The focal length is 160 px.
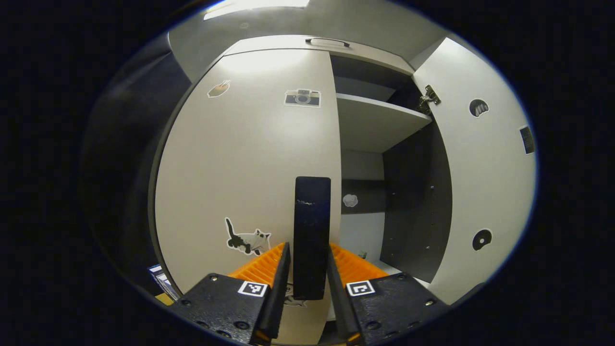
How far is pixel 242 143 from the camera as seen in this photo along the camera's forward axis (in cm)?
16.2

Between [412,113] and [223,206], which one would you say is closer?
[223,206]

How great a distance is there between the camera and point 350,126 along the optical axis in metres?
0.34

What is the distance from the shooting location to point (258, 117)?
0.564 feet

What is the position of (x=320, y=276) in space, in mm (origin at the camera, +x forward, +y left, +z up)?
(106, -12, -100)

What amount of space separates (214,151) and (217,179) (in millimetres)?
40

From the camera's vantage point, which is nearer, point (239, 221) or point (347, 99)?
point (239, 221)

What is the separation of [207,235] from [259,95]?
214 mm

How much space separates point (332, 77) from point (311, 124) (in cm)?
12.3

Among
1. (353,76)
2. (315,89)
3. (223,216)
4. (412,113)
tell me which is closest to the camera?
(223,216)

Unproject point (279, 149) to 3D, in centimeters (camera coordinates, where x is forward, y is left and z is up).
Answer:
(16.4, 3.0, 3.2)

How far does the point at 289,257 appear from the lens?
0.12 m

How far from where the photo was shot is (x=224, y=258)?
0.423 feet

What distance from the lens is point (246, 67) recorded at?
200mm

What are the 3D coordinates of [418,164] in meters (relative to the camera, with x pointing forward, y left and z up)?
(0.322, -0.289, 0.032)

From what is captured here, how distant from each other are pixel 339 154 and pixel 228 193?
0.13 metres

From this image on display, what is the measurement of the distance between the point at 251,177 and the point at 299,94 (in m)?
0.14

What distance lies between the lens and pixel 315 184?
12.3 centimetres

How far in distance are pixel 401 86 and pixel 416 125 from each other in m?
0.16

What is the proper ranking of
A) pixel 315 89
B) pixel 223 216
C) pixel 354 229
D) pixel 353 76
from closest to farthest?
pixel 223 216 → pixel 315 89 → pixel 353 76 → pixel 354 229

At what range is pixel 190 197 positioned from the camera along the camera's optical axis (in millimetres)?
140

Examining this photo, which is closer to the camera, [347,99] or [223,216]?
[223,216]

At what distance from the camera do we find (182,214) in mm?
134
